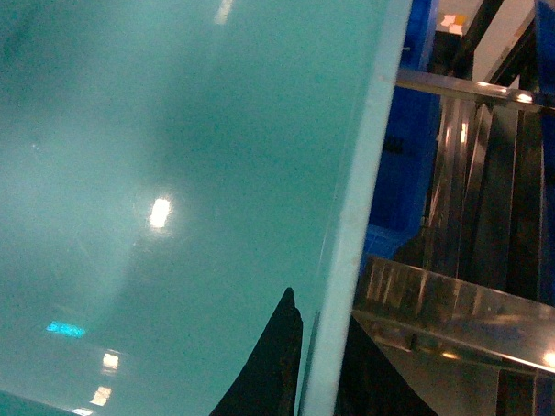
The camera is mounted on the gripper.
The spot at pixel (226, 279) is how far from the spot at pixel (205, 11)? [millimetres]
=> 130 millimetres
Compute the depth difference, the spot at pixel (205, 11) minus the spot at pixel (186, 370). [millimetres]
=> 30 millimetres
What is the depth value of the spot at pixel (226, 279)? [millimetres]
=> 157 millimetres
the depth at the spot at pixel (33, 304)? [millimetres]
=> 167 millimetres
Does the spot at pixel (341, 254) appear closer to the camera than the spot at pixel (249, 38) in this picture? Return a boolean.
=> True
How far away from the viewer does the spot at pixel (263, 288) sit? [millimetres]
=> 153 millimetres
